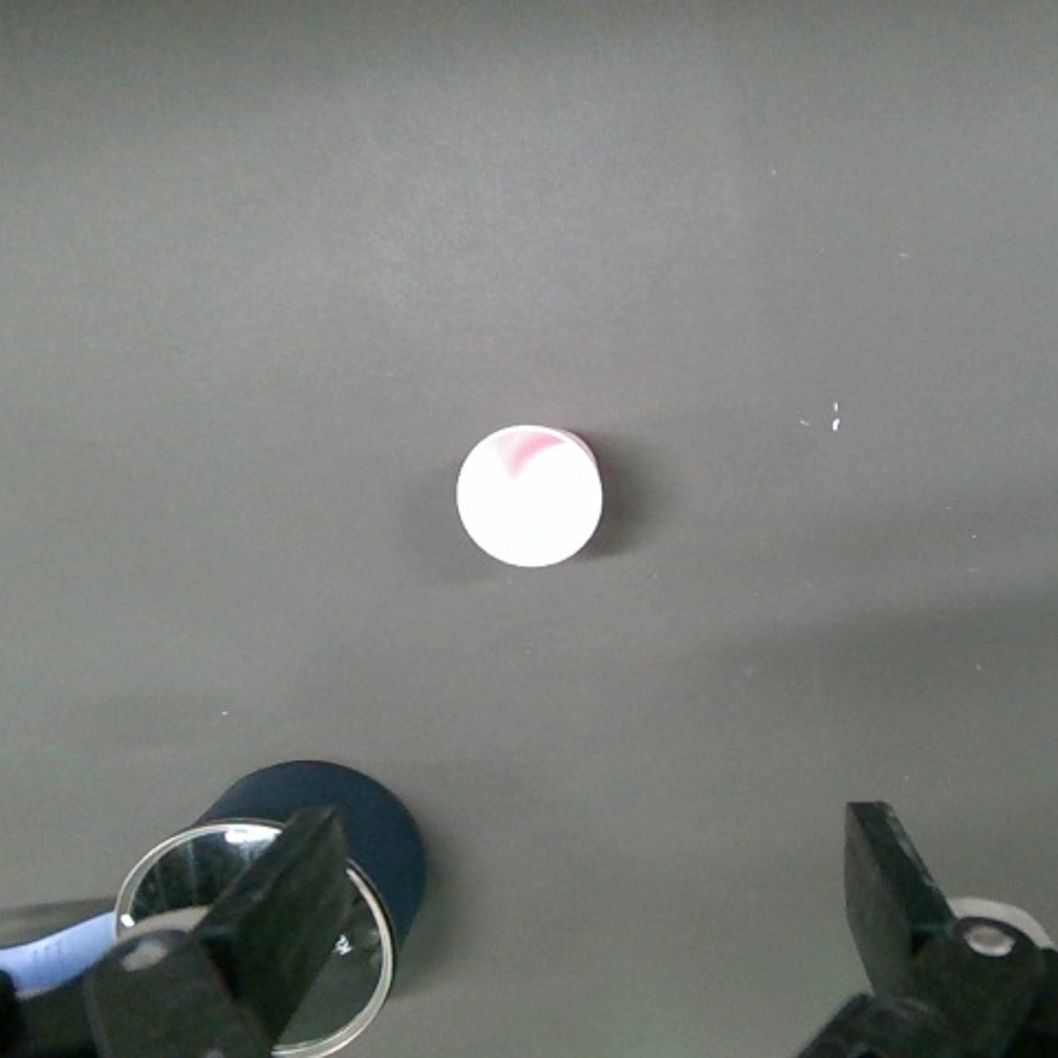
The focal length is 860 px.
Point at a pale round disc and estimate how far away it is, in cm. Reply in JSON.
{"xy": [530, 497], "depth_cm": 49.2}
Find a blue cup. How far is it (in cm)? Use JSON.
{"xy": [386, 838], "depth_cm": 54.9}
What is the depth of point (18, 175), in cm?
49.5
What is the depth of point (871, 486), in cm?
51.7
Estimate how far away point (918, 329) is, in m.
0.495
